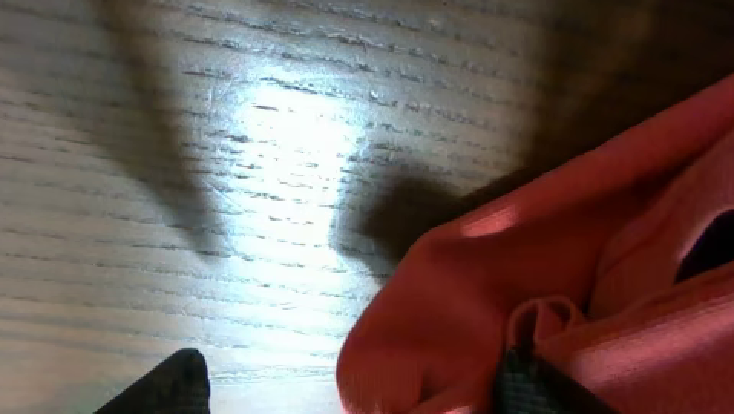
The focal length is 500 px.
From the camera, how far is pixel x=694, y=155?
91 mm

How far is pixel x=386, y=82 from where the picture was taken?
81 mm

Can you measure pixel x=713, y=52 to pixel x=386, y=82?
55 mm

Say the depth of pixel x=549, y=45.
80 mm

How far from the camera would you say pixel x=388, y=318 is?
97 mm

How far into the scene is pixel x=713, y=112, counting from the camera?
86 mm

